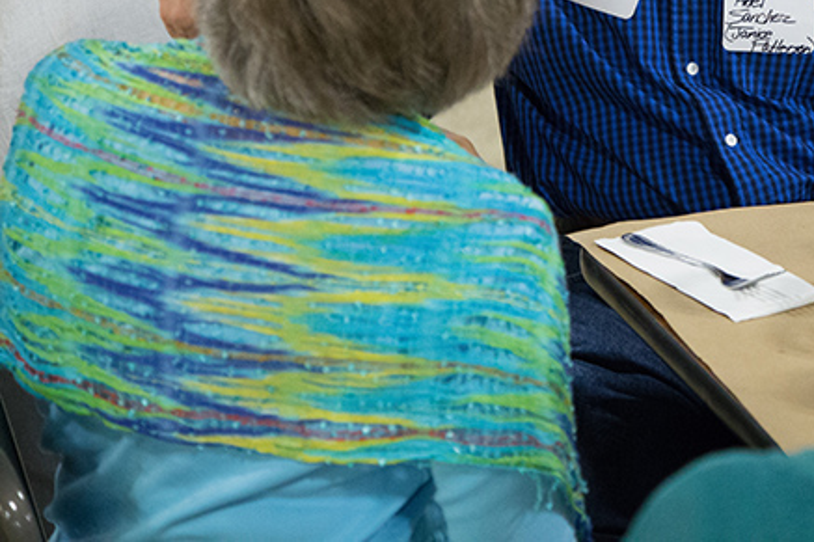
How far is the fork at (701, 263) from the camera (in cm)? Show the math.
Opposite edges: (622, 236), (779, 274)
Actual size ≈ 11.9 cm
Size in pixels = √((779 - 622)² + (274 - 236)²) = 162 px
Focal length ≈ 3990 px
Depth = focal length × actual size / size in pixels = 3990 × 11.9 / 162 = 293.1 cm
